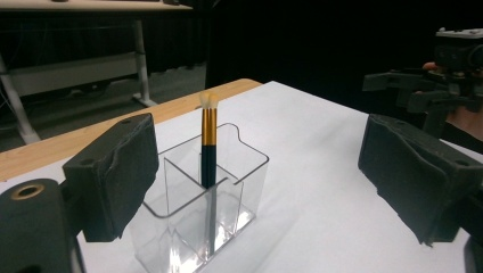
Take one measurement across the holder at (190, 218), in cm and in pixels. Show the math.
Real size ≈ 14.6 cm
Edge pixels: (135, 252), (249, 147)
Size in pixels = √((249 − 135)² + (252 − 147)²) = 155 px
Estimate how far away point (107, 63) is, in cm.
158.5
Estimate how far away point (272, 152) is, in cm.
41.2
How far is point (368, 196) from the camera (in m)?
0.345
